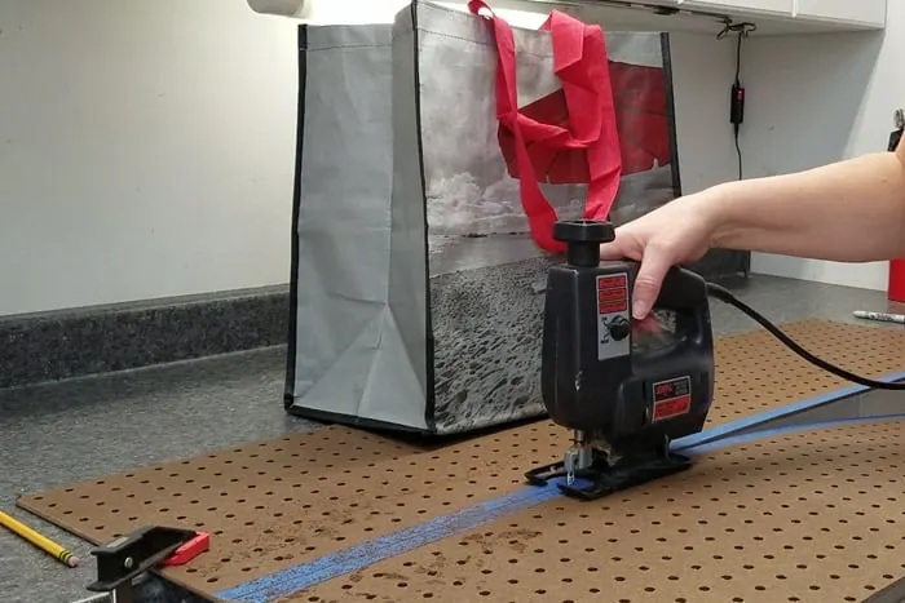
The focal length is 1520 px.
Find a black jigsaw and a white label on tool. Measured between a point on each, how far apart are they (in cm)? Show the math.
Black jigsaw: pixel (619, 367), depth ≈ 120.5 cm
White label on tool: pixel (613, 316), depth ≈ 119.3 cm
Gap across the image ≈ 4.1 cm
Depth gap = 120.5 − 119.3 = 1.2 cm
Total distance = √(gap across the image² + depth gap²) = √(4.1² + 1.2²) = 4.3 cm
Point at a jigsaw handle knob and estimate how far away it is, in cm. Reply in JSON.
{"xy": [583, 239], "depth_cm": 118.4}
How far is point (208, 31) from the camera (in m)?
1.658
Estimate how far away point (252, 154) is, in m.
1.728
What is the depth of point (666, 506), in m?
1.182
